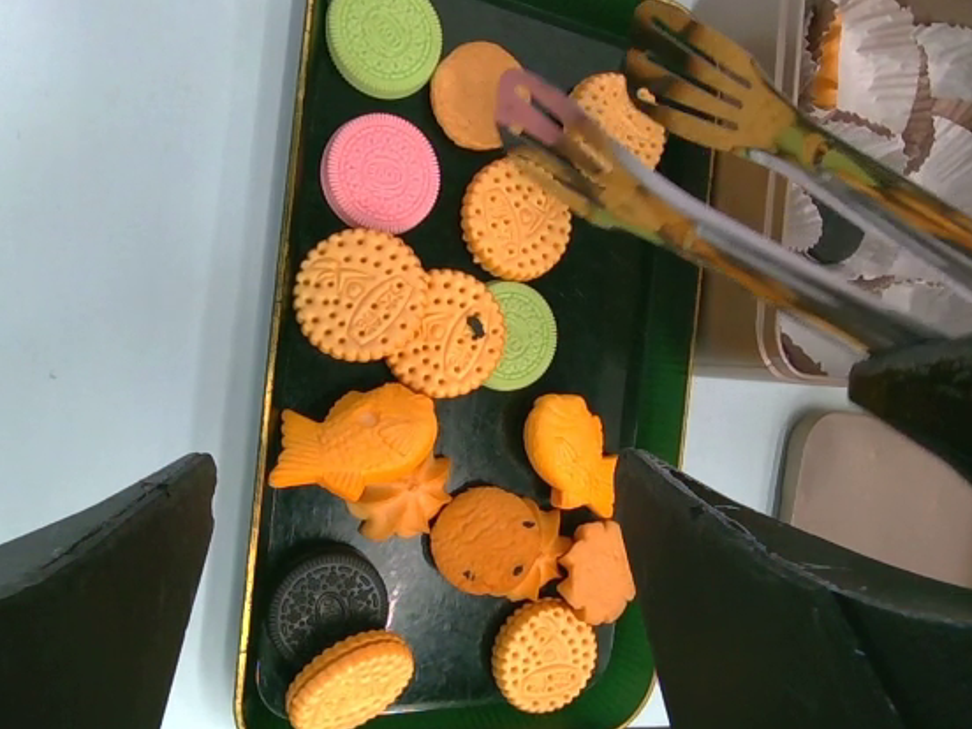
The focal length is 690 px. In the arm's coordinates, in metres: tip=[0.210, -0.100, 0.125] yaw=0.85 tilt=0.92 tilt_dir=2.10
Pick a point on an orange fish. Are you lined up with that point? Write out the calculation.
Orange fish: at (374, 437)
Spot straight below the gripper: (308, 430)
Error right in the picture ≈ 0.021 m
Error up in the picture ≈ -0.003 m
Picture right, in the arm's axes = (cos(yaw), sin(yaw)) = (cos(0.85), sin(0.85)) = (0.660, 0.751)
Picture up, in the arm's axes = (-sin(yaw), cos(yaw)) = (-0.751, 0.660)
Move = error right × picture right + error up × picture up = 0.021 × (0.660, 0.751) + (-0.003) × (-0.751, 0.660) = (0.016, 0.014) m
Target = tip + move = (0.210, -0.100) + (0.016, 0.014) = (0.226, -0.086) m
Length of the move = √(0.016² + 0.014²) = 0.021 m
Lined up (within 0.02 m)? 0.021 ≥ 0.02, so no
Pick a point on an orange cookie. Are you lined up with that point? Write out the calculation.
Orange cookie: at (363, 282)
Spot straight below the gripper: (308, 430)
Error right in the picture ≈ 0.020 m
Error up in the picture ≈ 0.052 m
Picture right, in the arm's axes = (cos(yaw), sin(yaw)) = (cos(0.85), sin(0.85)) = (0.660, 0.751)
Picture up, in the arm's axes = (-sin(yaw), cos(yaw)) = (-0.751, 0.660)
Move = error right × picture right + error up × picture up = 0.020 × (0.660, 0.751) + 0.052 × (-0.751, 0.660) = (-0.026, 0.049) m
Target = tip + move = (0.210, -0.100) + (-0.026, 0.049) = (0.184, -0.051) m
Length of the move = √((-0.026)² + 0.049²) = 0.055 m
Lined up (within 0.02 m)? 0.055 ≥ 0.02, so no
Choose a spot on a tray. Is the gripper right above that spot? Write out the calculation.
Tray: at (620, 296)
Spot straight below the gripper: (308, 430)
Error right in the picture ≈ 0.146 m
Error up in the picture ≈ 0.052 m
Picture right, in the arm's axes = (cos(yaw), sin(yaw)) = (cos(0.85), sin(0.85)) = (0.660, 0.751)
Picture up, in the arm's axes = (-sin(yaw), cos(yaw)) = (-0.751, 0.660)
Move = error right × picture right + error up × picture up = 0.146 × (0.660, 0.751) + 0.052 × (-0.751, 0.660) = (0.057, 0.144) m
Target = tip + move = (0.210, -0.100) + (0.057, 0.144) = (0.267, 0.044) m
Length of the move = √(0.057² + 0.144²) = 0.155 m
Lined up (within 0.02 m)? 0.155 ≥ 0.02, so no
